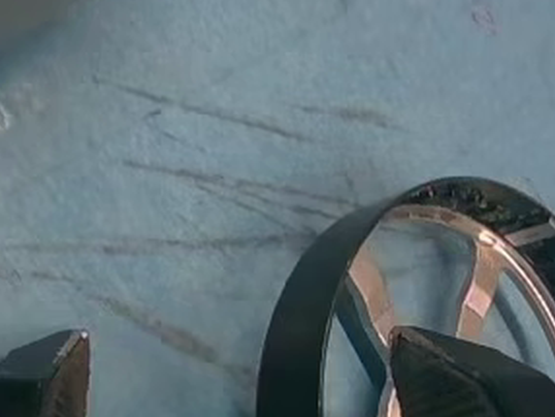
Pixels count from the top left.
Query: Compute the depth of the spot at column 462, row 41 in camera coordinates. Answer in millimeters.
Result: 194
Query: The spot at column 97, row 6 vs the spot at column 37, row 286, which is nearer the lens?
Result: spot at column 37, row 286
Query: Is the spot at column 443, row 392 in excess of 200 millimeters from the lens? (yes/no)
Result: no
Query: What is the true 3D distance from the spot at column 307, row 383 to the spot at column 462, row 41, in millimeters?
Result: 110
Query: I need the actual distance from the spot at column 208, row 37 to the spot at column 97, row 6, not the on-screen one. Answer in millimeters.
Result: 22
